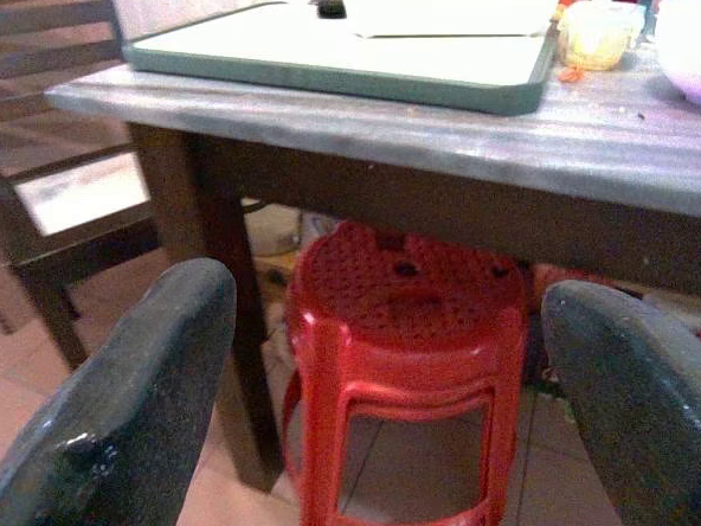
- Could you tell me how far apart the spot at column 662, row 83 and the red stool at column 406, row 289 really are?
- ~330 mm
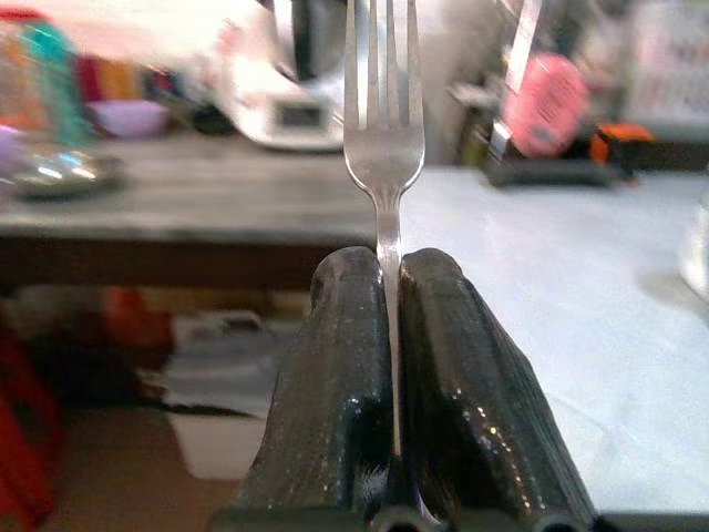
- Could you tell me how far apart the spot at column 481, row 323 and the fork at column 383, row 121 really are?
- ~72 mm
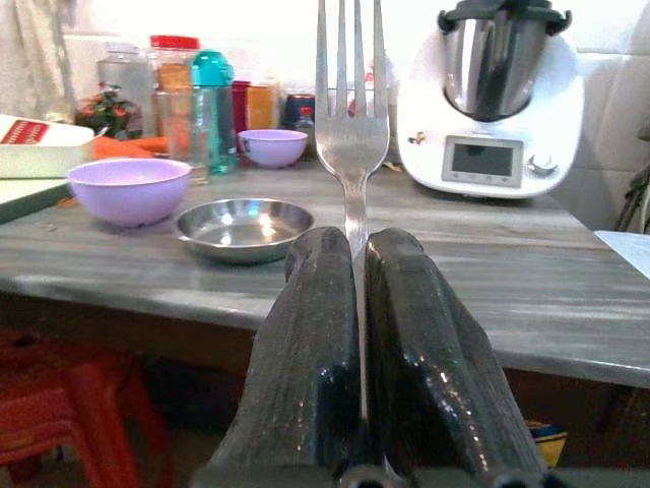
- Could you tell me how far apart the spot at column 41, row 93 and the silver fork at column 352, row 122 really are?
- ~1214 mm
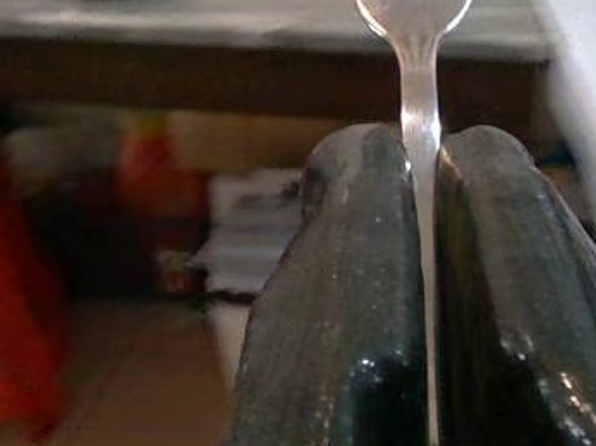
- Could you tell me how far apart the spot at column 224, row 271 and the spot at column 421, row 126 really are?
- ~956 mm
